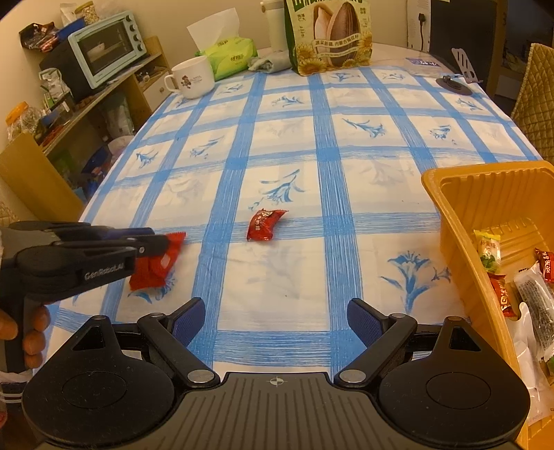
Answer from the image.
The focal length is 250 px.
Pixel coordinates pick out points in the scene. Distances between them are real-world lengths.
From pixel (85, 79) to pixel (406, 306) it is 121.1 cm.
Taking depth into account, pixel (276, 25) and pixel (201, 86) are 31.0 cm apart.
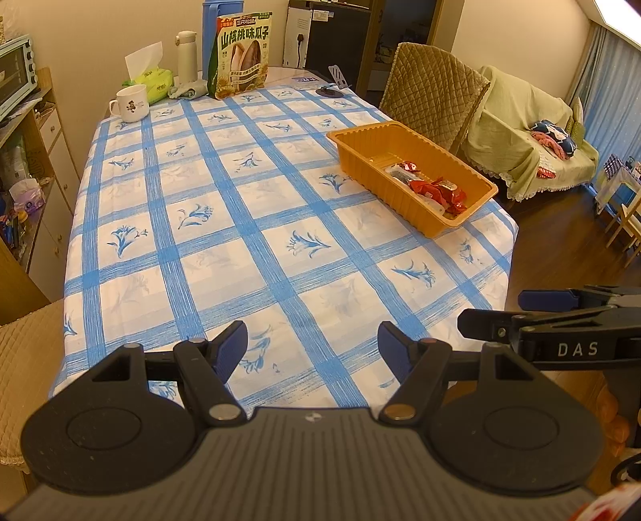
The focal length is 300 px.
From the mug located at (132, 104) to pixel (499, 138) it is 211.7 cm.
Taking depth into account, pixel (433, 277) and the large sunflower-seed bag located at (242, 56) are 72.9 cm apart.
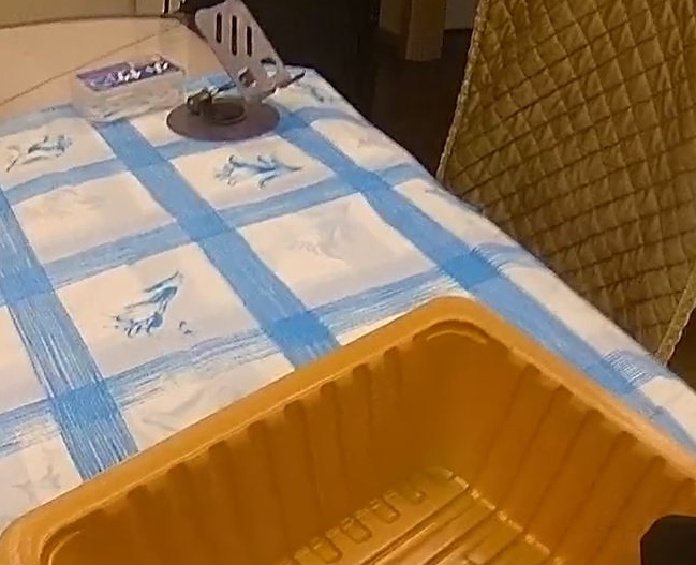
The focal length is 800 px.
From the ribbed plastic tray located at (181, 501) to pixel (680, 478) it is 17.6 cm.
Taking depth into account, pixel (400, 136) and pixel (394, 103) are 26.0 cm apart.
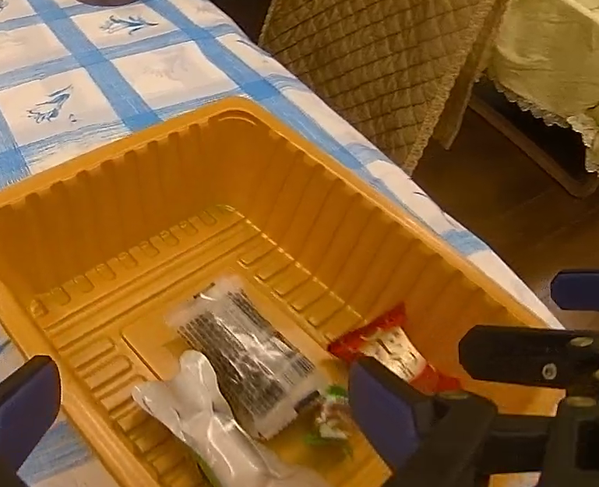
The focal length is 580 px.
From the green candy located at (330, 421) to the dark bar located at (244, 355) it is 5.5 cm.
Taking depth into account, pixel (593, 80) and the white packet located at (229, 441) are 177.9 cm apart.
